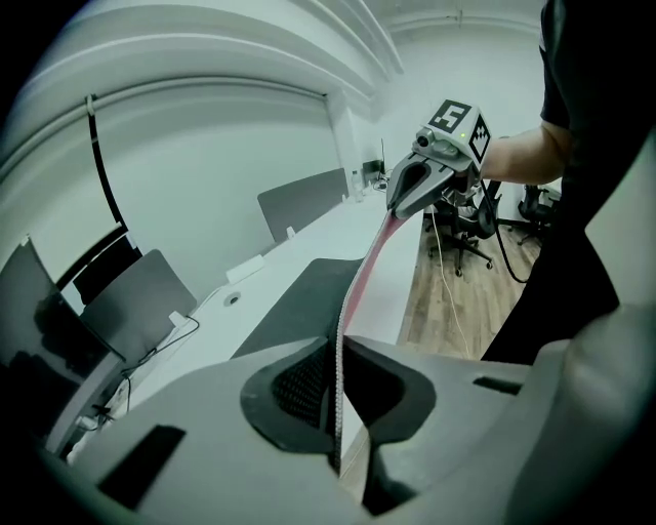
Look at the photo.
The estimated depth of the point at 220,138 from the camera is 59.4 cm.
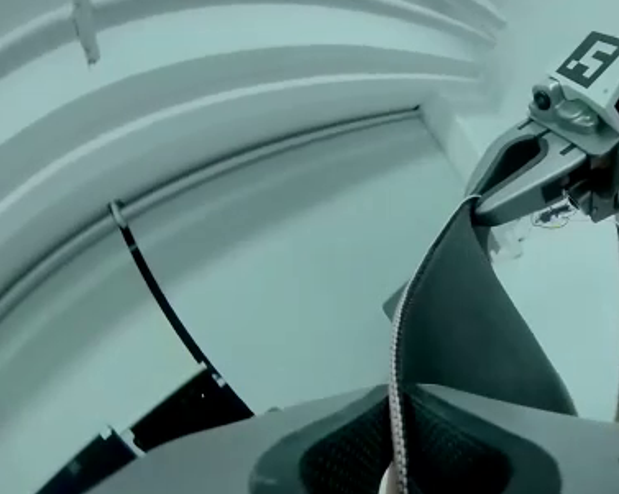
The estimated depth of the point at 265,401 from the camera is 81.3 cm.
